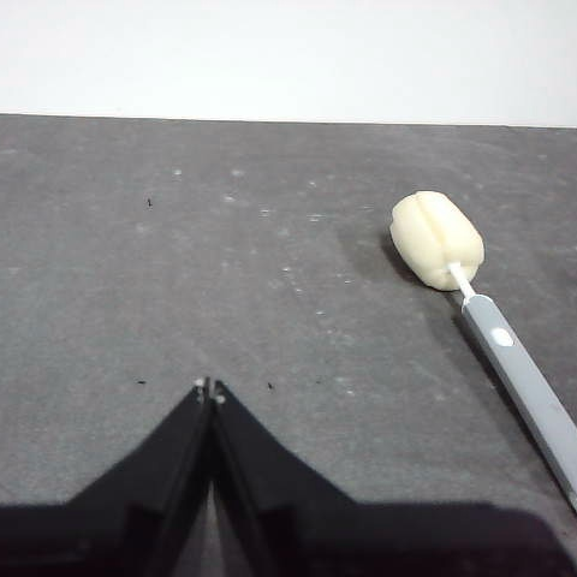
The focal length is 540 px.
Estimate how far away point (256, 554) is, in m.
0.076
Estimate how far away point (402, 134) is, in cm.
70.1
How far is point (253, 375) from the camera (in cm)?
30.7
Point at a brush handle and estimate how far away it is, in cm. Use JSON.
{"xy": [557, 435], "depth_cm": 26.6}
